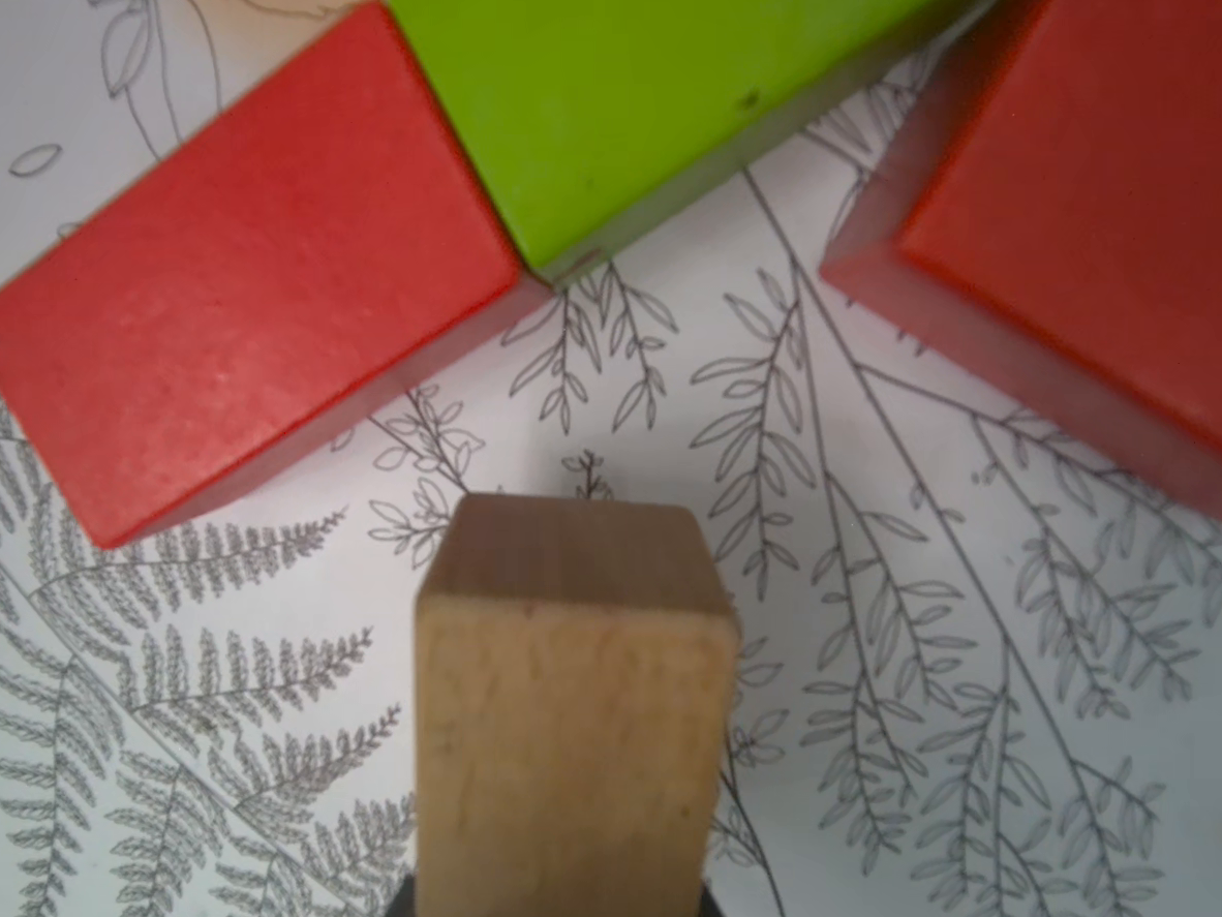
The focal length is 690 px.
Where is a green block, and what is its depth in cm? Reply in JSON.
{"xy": [635, 30], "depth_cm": 6.4}
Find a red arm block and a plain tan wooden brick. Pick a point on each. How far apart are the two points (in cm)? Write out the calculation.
Red arm block: pixel (304, 263), depth ≈ 7.2 cm
Plain tan wooden brick: pixel (579, 638), depth ≈ 6.4 cm
Difference in the image plane ≈ 4.5 cm
Depth difference = 7.2 - 6.4 = 0.8 cm
Total distance = √(difference in the image plane² + depth difference²) = √(4.5² + 0.8²) = 4.6 cm
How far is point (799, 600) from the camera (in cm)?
10.2
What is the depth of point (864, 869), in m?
0.11
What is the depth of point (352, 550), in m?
0.11
